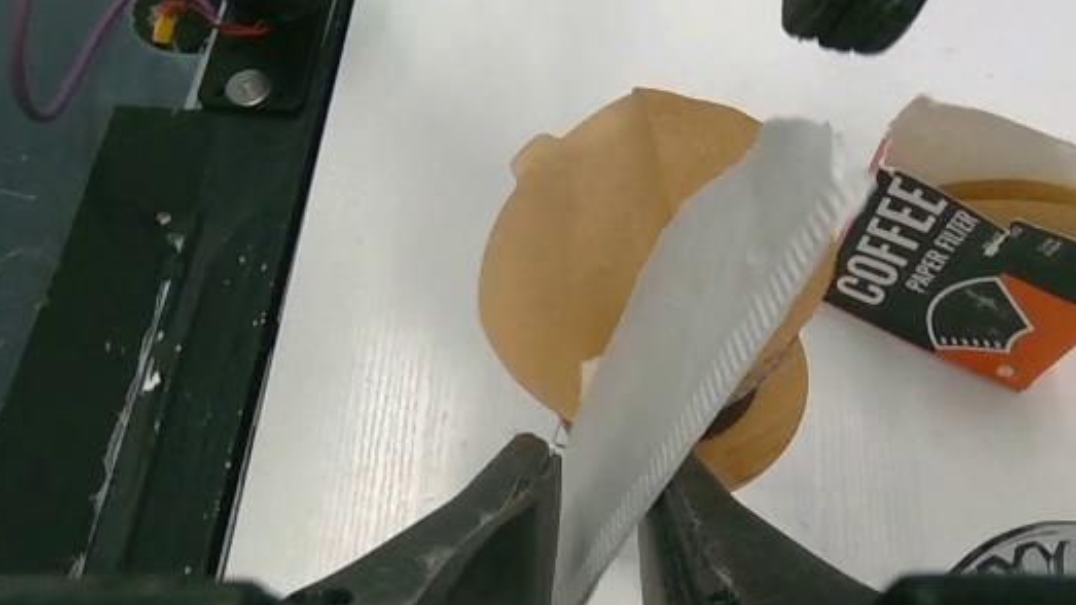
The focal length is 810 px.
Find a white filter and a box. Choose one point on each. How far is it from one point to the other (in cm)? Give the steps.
White filter: pixel (741, 247), depth ≈ 11.2 cm
Box: pixel (1000, 237), depth ≈ 36.9 cm
Gap in the image plane ≈ 16.6 cm
Depth gap = 36.9 - 11.2 = 25.7 cm
Total distance = √(gap in the image plane² + depth gap²) = √(16.6² + 25.7²) = 30.6 cm
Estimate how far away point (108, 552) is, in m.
0.41
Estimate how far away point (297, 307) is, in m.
0.48
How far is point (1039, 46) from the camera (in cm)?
58.5
